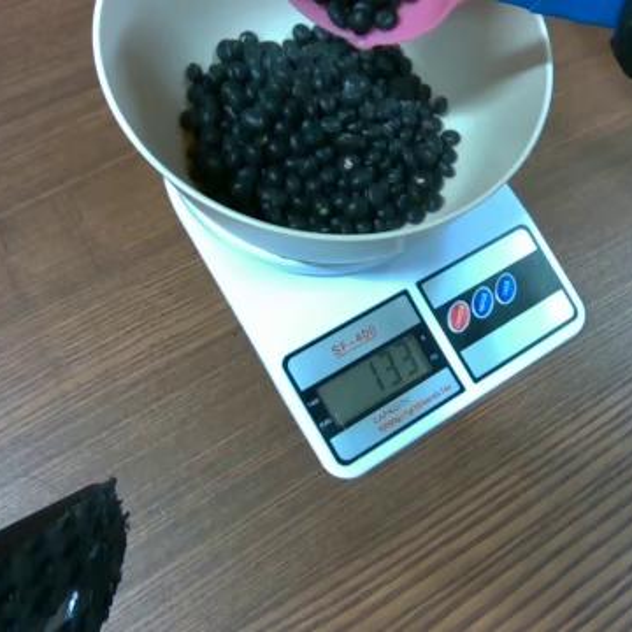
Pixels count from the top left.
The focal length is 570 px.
The approach depth from the fingertips to the scale at [522, 334] is about 7.0 inches.
Compared with the jaws, the scale at [522, 334] is off to the right.
